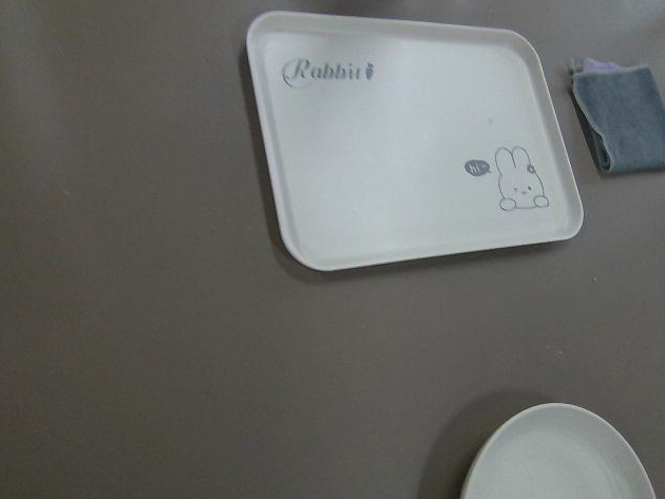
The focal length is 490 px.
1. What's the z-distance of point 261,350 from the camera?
14.3 in
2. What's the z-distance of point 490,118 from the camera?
19.5 in
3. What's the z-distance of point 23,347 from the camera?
12.4 in
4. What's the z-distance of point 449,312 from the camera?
16.7 in
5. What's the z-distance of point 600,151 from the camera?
20.9 in
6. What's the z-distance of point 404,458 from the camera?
14.9 in
